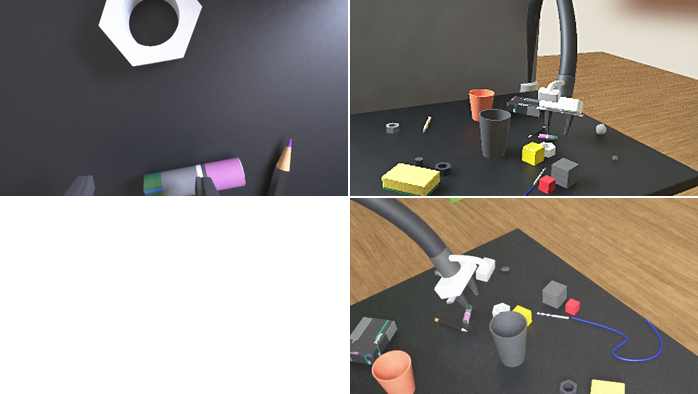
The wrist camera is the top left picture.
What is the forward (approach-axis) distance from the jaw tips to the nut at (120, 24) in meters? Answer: Estimated 0.035 m.
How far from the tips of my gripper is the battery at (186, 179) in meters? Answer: It's 0.025 m.
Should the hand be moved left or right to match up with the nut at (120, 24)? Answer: That's left.
